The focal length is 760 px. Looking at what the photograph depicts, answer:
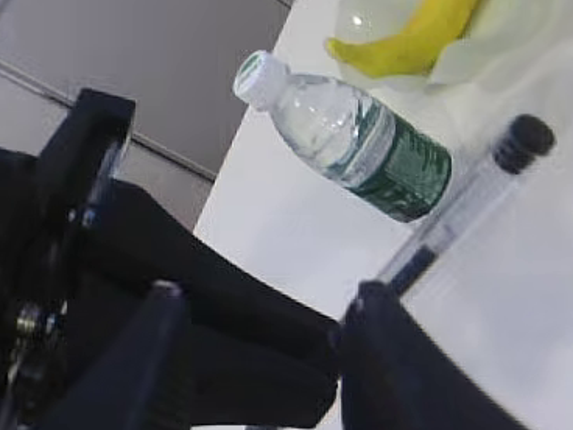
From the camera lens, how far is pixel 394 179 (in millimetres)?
481

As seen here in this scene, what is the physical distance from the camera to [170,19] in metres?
1.344

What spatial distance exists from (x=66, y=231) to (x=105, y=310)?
0.023m

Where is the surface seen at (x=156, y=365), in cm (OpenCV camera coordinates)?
(-1.5, 1.8, 9.2)

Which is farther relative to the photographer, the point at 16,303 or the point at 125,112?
the point at 125,112

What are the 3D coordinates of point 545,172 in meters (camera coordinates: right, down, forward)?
(0.160, -0.027, 0.478)

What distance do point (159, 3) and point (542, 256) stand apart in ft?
3.399

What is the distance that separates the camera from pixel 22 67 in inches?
47.34

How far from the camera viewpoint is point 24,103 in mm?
1214

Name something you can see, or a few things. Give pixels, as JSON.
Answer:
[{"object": "pen", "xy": [461, 203]}]

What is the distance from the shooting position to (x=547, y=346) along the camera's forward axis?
0.431 metres

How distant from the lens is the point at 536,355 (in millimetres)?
434

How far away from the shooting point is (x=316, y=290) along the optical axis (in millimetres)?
622

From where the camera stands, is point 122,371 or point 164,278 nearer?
point 122,371

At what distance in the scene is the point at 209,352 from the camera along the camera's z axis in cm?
19.5

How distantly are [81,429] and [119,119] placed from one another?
16.5 cm

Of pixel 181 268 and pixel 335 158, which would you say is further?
pixel 335 158

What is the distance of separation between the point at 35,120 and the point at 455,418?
123.2 cm
